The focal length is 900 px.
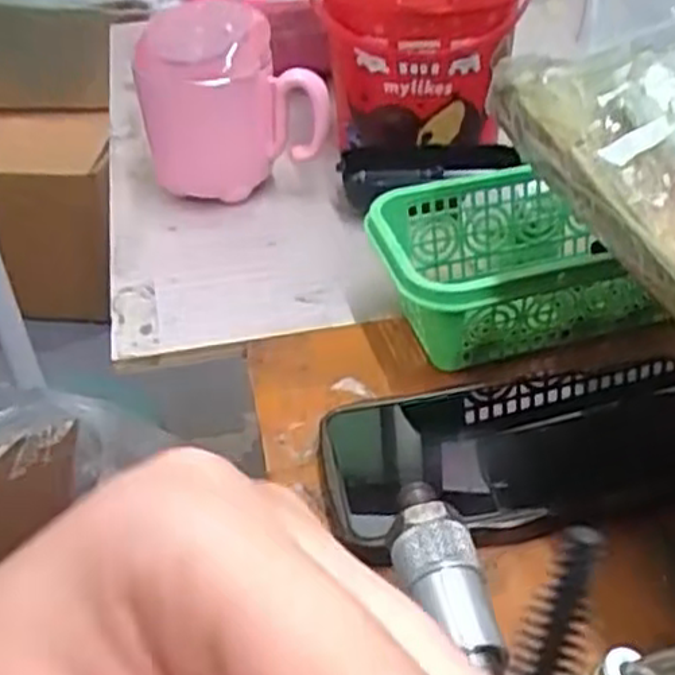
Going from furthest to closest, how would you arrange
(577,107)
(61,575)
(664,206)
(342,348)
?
1. (342,348)
2. (577,107)
3. (664,206)
4. (61,575)

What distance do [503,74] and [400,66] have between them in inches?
6.50

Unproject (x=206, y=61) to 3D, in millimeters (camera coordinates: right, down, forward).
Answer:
(-71, -150, 497)

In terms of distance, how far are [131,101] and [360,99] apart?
0.768 ft

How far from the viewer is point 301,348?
464mm

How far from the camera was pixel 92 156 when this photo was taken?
1448 millimetres

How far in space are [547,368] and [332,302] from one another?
0.405 ft

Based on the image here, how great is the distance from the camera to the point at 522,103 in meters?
0.352

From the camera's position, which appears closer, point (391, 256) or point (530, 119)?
point (530, 119)

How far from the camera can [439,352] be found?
408mm

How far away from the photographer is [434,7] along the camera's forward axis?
1.607 feet

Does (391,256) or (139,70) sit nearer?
(391,256)

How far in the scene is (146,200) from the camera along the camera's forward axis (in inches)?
22.10

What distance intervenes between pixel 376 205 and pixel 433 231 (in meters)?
0.035

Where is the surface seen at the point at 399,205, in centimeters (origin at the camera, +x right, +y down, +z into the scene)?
(3.0, -6.4, 44.0)

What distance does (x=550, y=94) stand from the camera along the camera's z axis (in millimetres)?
336

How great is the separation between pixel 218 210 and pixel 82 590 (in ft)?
1.488

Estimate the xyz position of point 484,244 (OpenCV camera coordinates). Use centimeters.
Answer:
(7.6, -4.8, 46.5)

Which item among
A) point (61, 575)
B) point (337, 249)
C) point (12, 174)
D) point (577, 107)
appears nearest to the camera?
point (61, 575)

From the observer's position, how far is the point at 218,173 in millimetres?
545

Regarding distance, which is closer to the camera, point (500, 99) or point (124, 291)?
point (500, 99)

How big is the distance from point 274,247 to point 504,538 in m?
0.245

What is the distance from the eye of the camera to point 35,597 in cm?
11.6
